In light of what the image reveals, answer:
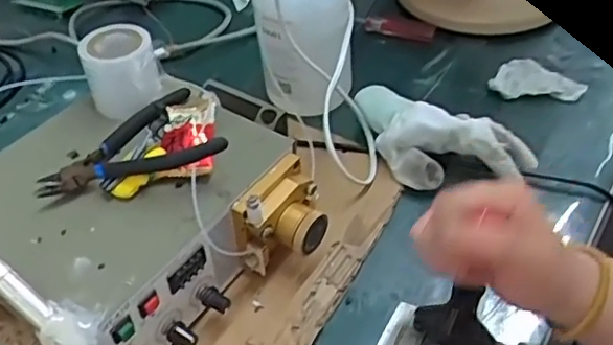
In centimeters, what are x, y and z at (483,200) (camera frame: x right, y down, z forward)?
(9.1, 1.4, 32.7)

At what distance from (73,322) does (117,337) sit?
1.16 inches

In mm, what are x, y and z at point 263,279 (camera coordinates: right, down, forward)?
(-31, 76, 452)

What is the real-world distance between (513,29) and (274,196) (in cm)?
36.9

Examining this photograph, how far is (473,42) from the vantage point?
2.151 ft

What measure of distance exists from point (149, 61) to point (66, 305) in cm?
19.1

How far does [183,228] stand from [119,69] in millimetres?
137

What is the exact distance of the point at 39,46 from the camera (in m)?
0.687

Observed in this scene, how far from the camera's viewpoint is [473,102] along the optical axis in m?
0.607

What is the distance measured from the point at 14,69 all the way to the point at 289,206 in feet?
1.366

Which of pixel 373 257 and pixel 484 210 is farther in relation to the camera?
pixel 373 257

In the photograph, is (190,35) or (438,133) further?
(190,35)

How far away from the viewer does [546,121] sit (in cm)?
55.9

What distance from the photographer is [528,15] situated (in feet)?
2.147

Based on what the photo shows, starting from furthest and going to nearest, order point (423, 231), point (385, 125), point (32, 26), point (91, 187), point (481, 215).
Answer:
point (32, 26) → point (385, 125) → point (91, 187) → point (423, 231) → point (481, 215)

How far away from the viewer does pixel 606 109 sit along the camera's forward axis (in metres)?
0.557

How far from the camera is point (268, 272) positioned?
17.78 inches

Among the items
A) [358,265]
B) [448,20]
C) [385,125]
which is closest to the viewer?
[358,265]

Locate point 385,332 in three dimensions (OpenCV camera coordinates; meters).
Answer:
(0.052, 0.105, 0.414)

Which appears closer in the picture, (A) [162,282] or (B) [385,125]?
(A) [162,282]

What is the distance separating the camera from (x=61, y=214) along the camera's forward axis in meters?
0.400

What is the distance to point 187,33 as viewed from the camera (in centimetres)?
79.0

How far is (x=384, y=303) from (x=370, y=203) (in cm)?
8.6
